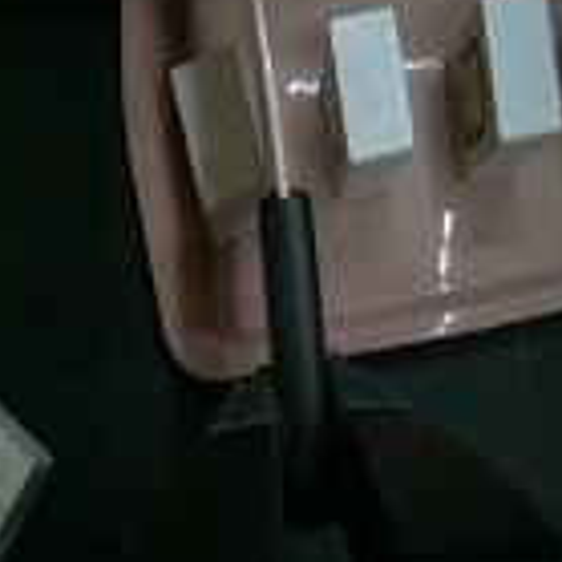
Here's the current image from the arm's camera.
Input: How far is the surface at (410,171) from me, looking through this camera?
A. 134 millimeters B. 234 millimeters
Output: B. 234 millimeters
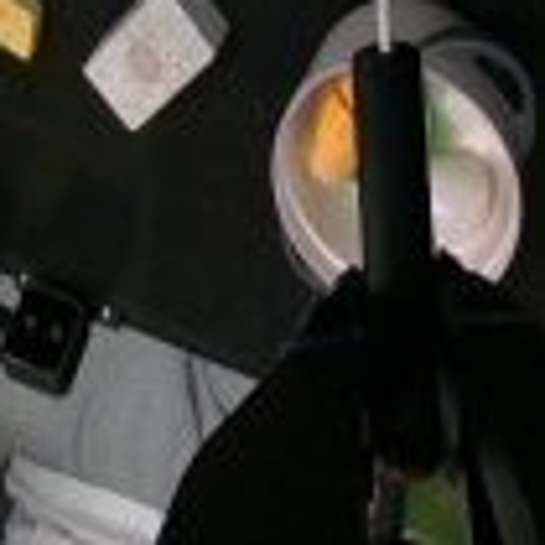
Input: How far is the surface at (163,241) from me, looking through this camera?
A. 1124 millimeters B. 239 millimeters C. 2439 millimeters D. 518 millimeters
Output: D. 518 millimeters
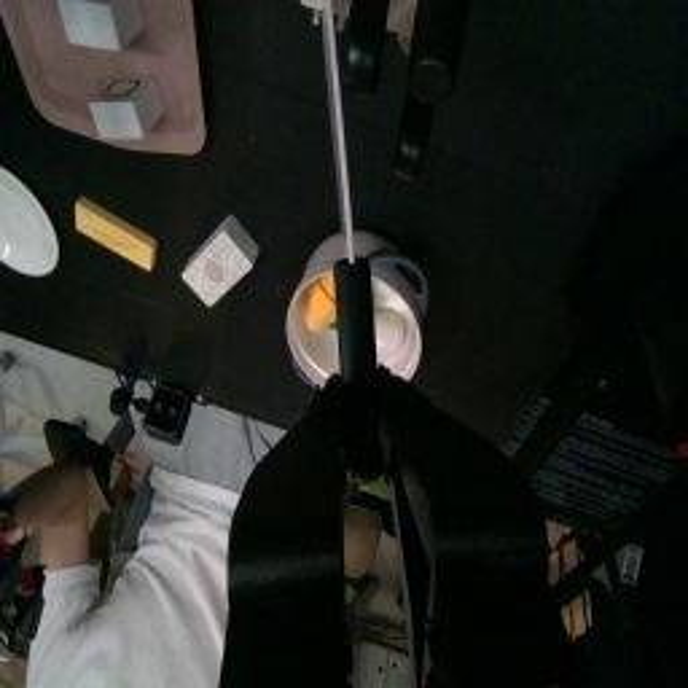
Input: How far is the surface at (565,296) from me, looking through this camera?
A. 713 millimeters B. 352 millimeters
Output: B. 352 millimeters
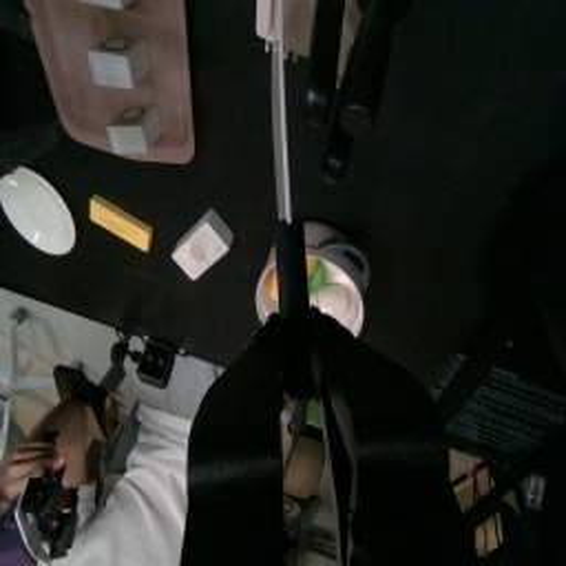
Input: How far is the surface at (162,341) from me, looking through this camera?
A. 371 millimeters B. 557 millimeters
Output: B. 557 millimeters
